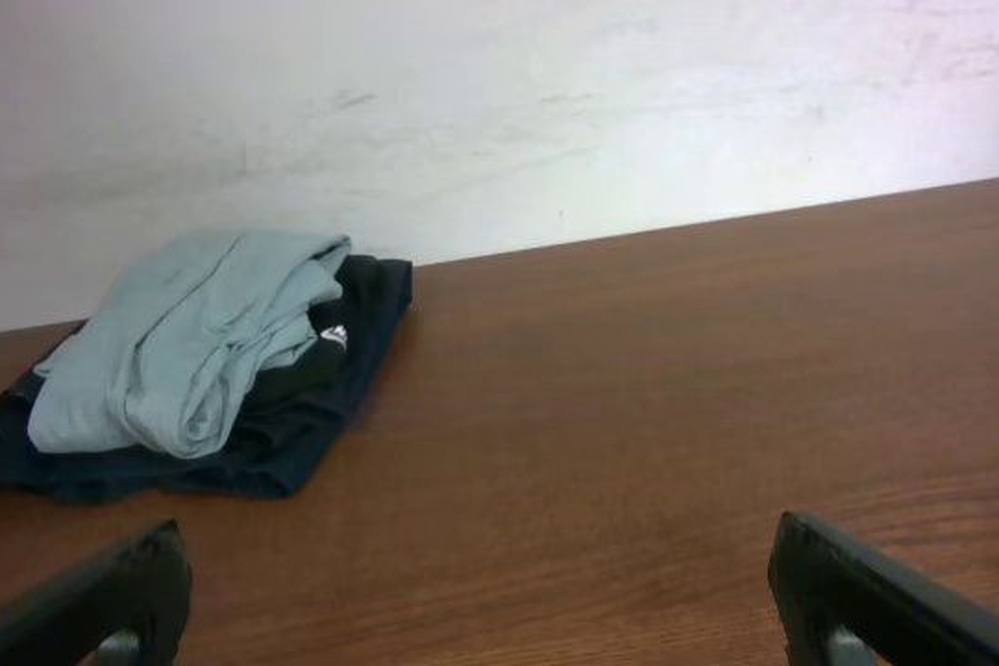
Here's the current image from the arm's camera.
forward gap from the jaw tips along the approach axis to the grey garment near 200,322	28 centimeters
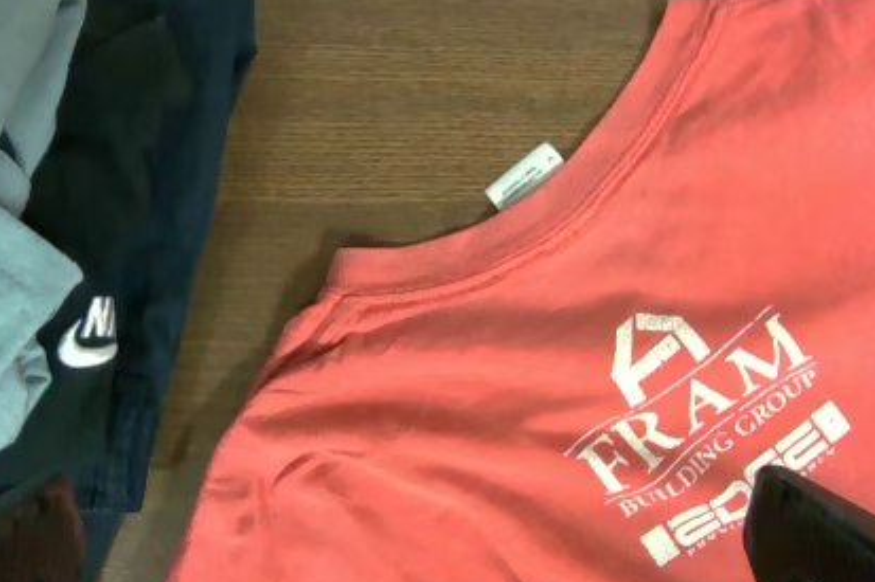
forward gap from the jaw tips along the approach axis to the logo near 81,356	13 centimeters
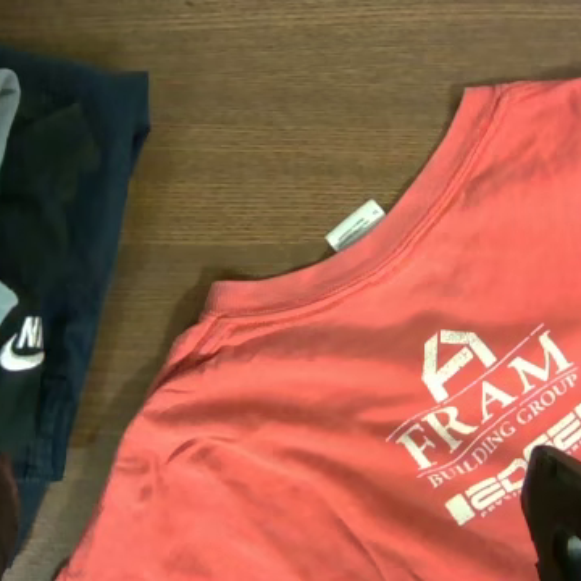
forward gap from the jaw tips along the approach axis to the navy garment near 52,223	16 centimeters
